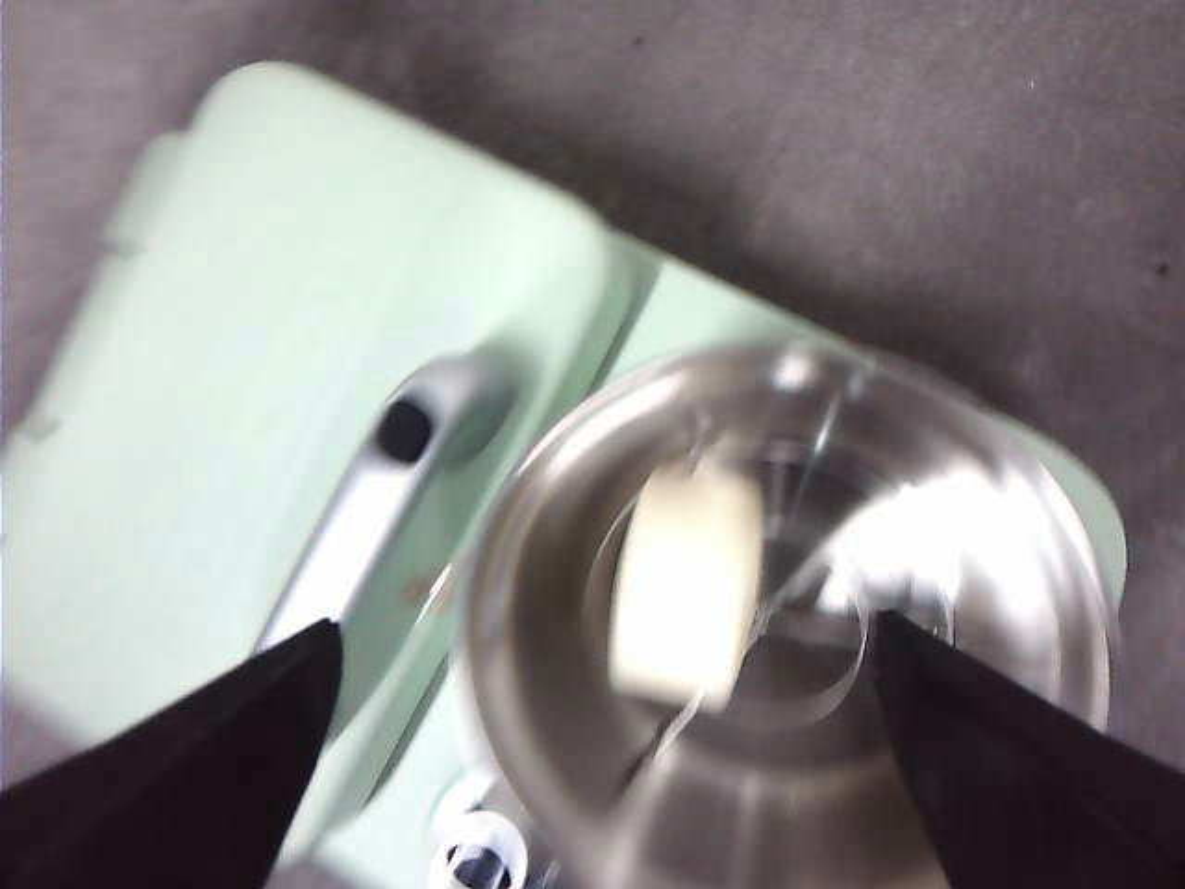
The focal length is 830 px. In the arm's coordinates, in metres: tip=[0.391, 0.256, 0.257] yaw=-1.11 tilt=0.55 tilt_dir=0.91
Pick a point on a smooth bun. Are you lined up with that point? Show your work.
Smooth bun: at (682, 578)
Where the gripper would land: (700, 600)
Error right in the image ≈ -0.004 m
Error up in the image ≈ 0.005 m
Image right, in the arm's axes = (cos(yaw), sin(yaw)) = (cos(-1.11), sin(-1.11)) = (0.445, -0.896)
Image up, in the arm's axes = (-sin(yaw), cos(yaw)) = (0.896, 0.445)
Move = error right · image right + error up · image up = -0.004 · (0.445, -0.896) + 0.005 · (0.896, 0.445) = (0.003, 0.006) m
Target = tip + move = (0.391, 0.256) + (0.003, 0.006) = (0.394, 0.262) m
Length of the move = √(0.003² + 0.006²) = 0.007 m
Lined up (within 0.02 m)? 0.007 < 0.02, so yes
